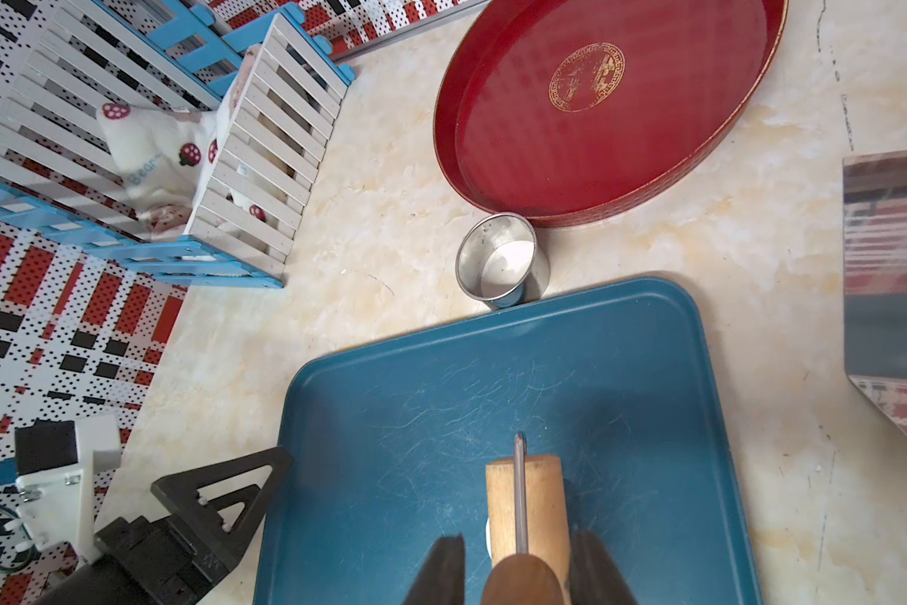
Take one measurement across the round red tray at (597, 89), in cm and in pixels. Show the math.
Actual size ~ 28.4 cm
Edge pixels: (435, 109), (741, 109)
Apparent size = 741 - 435 = 306 px
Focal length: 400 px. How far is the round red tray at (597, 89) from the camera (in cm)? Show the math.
Depth = focal length * actual size / apparent size = 400 * 28.4 / 306 = 37.1 cm
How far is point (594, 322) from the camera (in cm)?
29.0
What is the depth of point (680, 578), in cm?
22.2
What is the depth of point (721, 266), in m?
0.269
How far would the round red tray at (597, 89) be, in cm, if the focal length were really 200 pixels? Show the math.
Depth = focal length * actual size / apparent size = 200 * 28.4 / 306 = 18.6 cm
